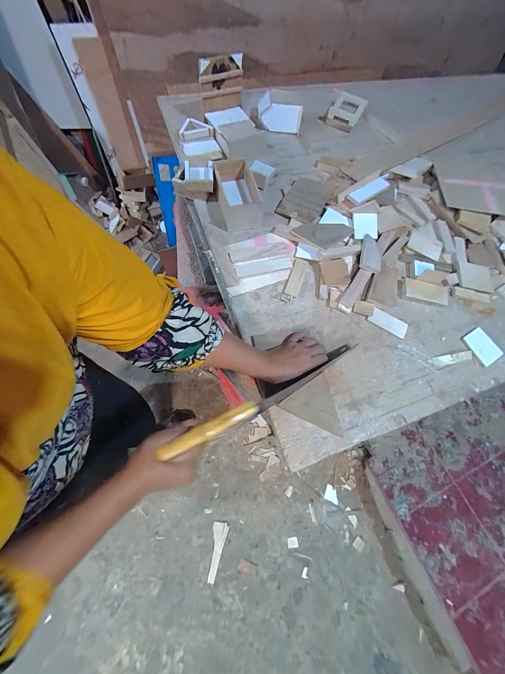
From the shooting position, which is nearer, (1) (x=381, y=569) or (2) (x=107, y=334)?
(2) (x=107, y=334)

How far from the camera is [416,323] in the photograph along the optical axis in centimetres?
54.3

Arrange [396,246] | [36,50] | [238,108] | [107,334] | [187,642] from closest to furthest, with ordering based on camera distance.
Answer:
1. [107,334]
2. [396,246]
3. [238,108]
4. [187,642]
5. [36,50]

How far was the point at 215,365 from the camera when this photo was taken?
1.302ft

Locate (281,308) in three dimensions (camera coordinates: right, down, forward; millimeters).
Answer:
(65, -63, 525)

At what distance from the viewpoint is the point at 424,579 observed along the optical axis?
817 millimetres

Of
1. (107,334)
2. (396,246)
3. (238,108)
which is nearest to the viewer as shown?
(107,334)

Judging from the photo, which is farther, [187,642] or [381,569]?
[381,569]

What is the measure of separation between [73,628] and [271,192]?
153.3 cm

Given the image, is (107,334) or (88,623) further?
(88,623)

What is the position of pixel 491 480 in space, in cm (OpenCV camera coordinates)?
(96.5, 57.7, 95.1)

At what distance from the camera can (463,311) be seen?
0.562m

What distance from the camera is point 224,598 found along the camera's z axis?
33.40 inches

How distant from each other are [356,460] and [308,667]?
0.672 meters

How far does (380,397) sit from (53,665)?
133.3 centimetres

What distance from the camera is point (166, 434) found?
31.6cm

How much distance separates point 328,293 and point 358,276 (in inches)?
3.38

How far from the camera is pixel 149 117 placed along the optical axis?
1032mm

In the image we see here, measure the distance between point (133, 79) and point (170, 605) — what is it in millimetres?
1983

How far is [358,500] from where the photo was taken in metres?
0.991

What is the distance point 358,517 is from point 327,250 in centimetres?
106.6

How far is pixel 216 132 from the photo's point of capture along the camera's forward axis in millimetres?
664

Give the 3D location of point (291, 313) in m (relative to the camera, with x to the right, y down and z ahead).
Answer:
(0.086, -0.053, 0.522)
